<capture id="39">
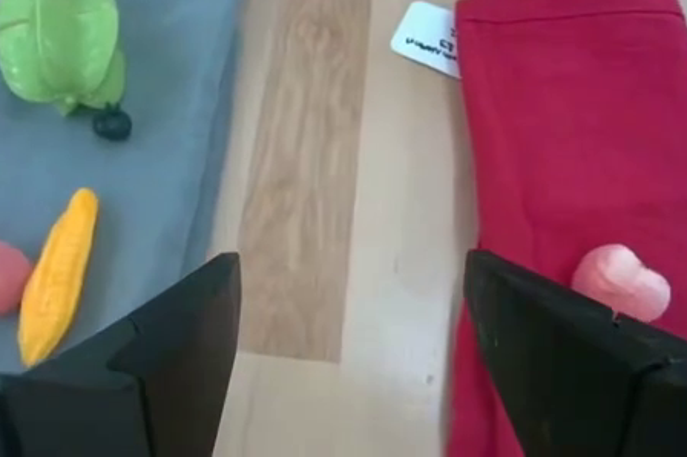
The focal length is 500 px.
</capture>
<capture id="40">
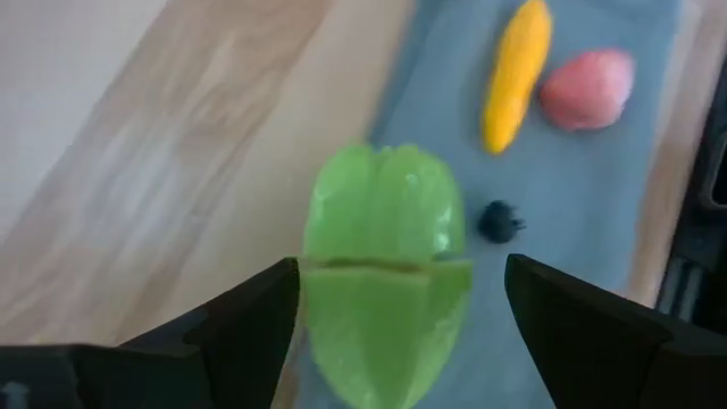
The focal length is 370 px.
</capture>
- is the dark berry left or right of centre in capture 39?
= left
